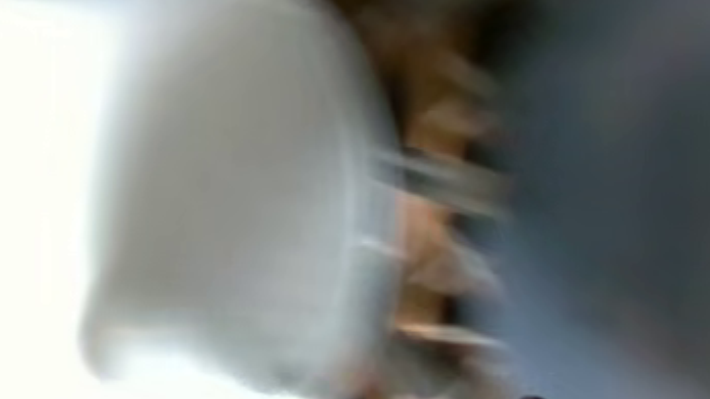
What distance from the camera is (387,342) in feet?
0.77

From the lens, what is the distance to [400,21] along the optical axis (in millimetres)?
224

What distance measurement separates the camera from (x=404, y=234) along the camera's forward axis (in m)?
0.23

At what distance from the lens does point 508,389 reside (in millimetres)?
234

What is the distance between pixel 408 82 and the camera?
22.5 cm

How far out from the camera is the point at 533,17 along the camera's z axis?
0.753 ft

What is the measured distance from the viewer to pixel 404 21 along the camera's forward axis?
0.22 metres

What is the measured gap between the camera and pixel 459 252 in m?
0.23

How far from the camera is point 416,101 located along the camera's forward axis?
226 millimetres
